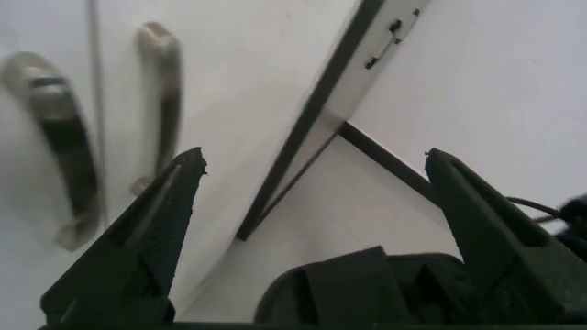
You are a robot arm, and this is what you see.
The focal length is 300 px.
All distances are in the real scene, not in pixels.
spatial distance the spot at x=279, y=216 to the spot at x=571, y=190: 990 mm.
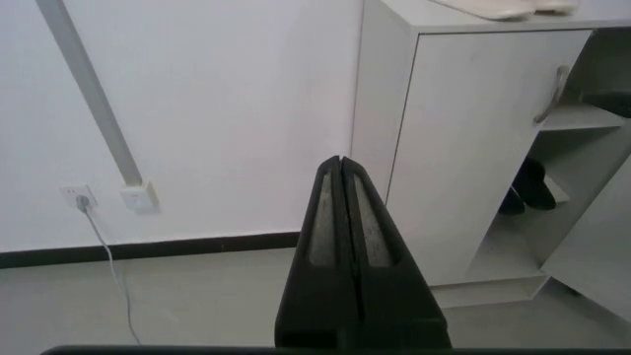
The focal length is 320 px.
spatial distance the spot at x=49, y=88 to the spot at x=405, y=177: 678 mm.
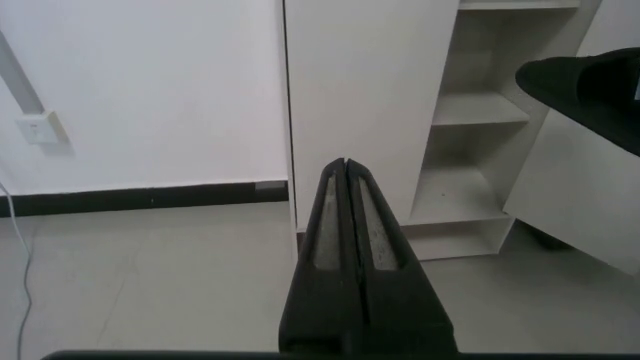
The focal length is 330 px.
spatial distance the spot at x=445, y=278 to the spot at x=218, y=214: 562 mm.
